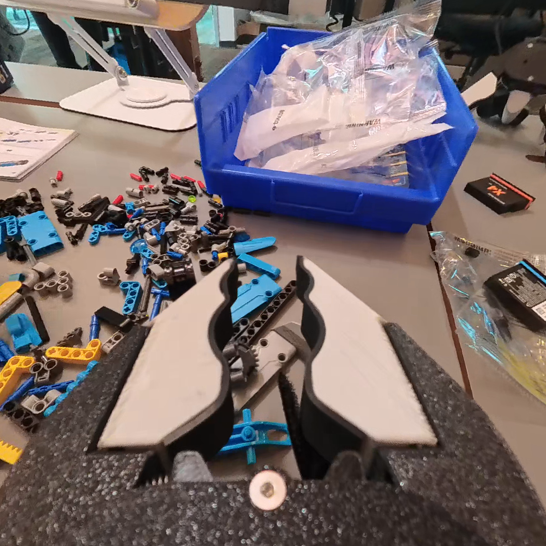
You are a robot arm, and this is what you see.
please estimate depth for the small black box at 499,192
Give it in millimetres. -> 346 mm or so.
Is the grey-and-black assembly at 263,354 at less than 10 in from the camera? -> yes
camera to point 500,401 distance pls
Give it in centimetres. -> 19.2 cm from the camera.
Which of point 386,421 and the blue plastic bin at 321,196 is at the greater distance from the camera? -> The blue plastic bin at 321,196 is the more distant one.
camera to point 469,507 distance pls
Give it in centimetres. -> 5.0 cm from the camera.
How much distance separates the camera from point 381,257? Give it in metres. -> About 0.282 m from the camera.
